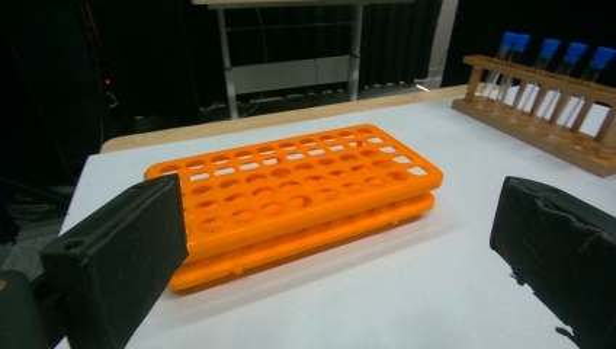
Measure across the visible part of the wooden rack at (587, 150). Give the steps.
True size ≈ 9.3 cm
Edges: (532, 145), (550, 73)
Size in pixels = sqrt((550 - 532)^2 + (145 - 73)^2) = 74 px
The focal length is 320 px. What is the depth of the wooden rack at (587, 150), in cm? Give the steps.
Depth = focal length * true size / size in pixels = 320 * 9.3 / 74 = 40.2 cm
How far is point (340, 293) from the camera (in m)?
0.228
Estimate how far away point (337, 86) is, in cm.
240.7
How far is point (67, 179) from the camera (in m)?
1.256
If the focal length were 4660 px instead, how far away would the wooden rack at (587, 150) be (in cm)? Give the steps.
Depth = focal length * true size / size in pixels = 4660 * 9.3 / 74 = 585.6 cm
